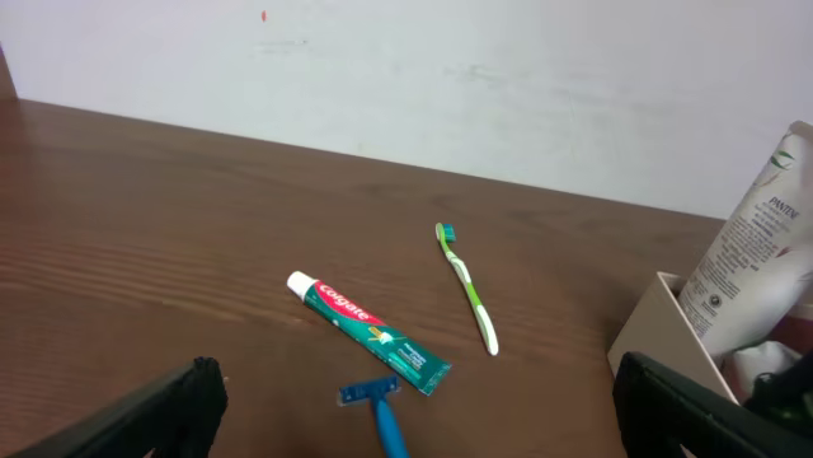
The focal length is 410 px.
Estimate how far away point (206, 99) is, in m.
0.58
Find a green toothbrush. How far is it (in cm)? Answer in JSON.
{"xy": [445, 233], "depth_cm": 45.0}
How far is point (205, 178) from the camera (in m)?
0.49
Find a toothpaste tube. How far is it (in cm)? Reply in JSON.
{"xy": [422, 368], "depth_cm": 29.3}
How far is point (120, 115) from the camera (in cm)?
59.7
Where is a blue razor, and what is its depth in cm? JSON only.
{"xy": [371, 389], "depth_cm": 28.1}
